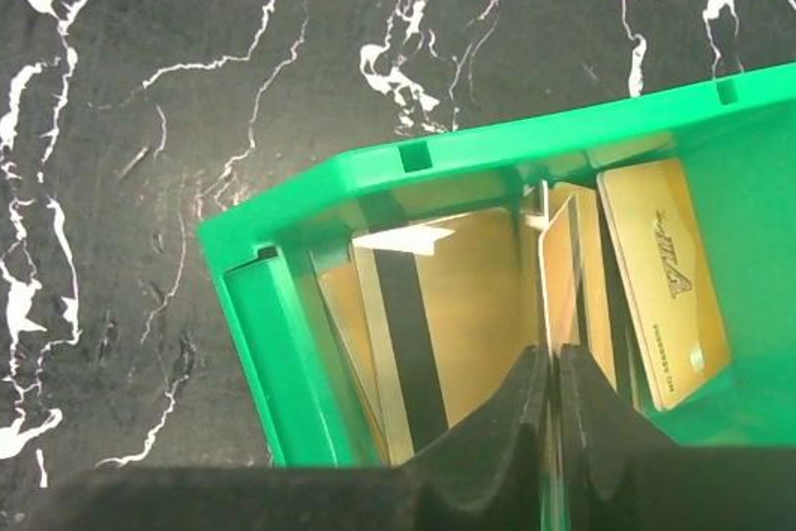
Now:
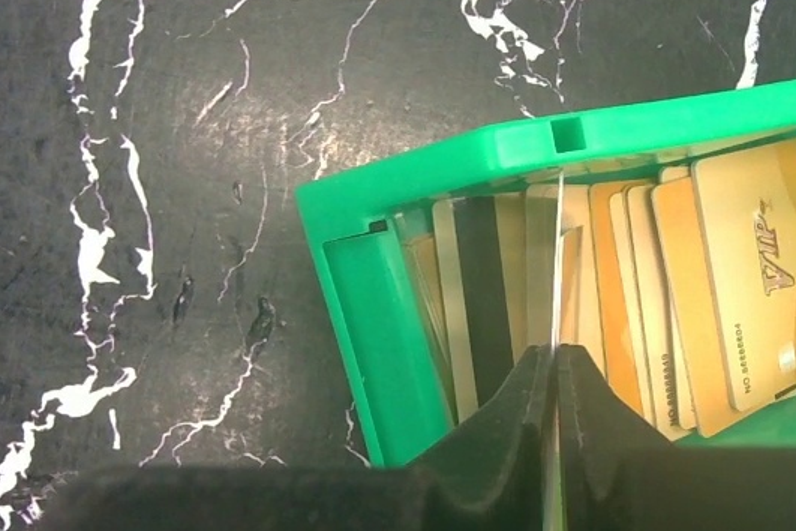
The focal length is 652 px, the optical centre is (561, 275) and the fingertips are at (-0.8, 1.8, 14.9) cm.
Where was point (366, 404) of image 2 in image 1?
[273, 428]
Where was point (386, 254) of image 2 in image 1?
[277, 279]
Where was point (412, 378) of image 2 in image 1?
[314, 401]
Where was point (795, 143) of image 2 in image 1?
[673, 162]
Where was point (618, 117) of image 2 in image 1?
[463, 139]
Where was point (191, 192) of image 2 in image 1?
[113, 244]
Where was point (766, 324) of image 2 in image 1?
[676, 325]
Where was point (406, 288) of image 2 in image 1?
[300, 310]
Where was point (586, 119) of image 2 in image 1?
[433, 142]
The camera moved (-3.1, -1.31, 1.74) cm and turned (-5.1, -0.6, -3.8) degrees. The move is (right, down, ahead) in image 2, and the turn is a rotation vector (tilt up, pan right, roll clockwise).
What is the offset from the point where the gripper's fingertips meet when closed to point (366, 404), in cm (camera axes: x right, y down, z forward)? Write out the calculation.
In image 1: (273, 428)
Lens distortion: small
Without the rotation = (273, 428) rotated by (5.1, 0.6, 3.8) degrees = (278, 349)
Disparity in x = 278 - 366 = -88 px
Pixels from centre = 278 - 561 = -283 px
Depth = (focal length * move right - pixels from centre * move ahead) / disparity = (652 * (-3.1) - (-283) * 1.74) / (-88) = (-2021.2 - (-492.42)) / (-88) = -1528.78 / (-88) = 17.4 cm
Right of the camera = (x - centre x) * depth / focal length = (366 - 561) * 17.4 / 652 = -5.2 cm
Down from the camera = (y - centre y) * depth / focal length = (404 - 275) * 17.4 / 652 = 3.4 cm
Offset = (right, down, depth) - fingertips = (-5.2, 3.4, 17.4) - (-0.8, 1.8, 14.9) = (-4.4, 1.6, 2.5) cm
Would closing now pinch that exact spot? no
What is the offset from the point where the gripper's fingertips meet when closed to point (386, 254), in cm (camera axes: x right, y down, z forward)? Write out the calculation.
In image 1: (277, 279)
Lens distortion: small
Without the rotation = (277, 279) rotated by (5.1, 0.6, 3.8) degrees = (286, 202)
Disparity in x = 286 - 386 = -100 px
Pixels from centre = 286 - 561 = -275 px
Depth = (focal length * move right - pixels from centre * move ahead) / disparity = (652 * (-3.1) - (-275) * 1.74) / (-100) = (-2021.2 - (-478.5)) / (-100) = -1542.7 / (-100) = 15.4 cm
Right of the camera = (x - centre x) * depth / focal length = (386 - 561) * 15.4 / 652 = -4.1 cm
Down from the camera = (y - centre y) * depth / focal length = (254 - 275) * 15.4 / 652 = -0.5 cm
Offset = (right, down, depth) - fingertips = (-4.1, -0.5, 15.4) - (-0.8, 1.8, 14.9) = (-3.3, -2.3, 0.5) cm
Would closing now pinch that exact spot? no
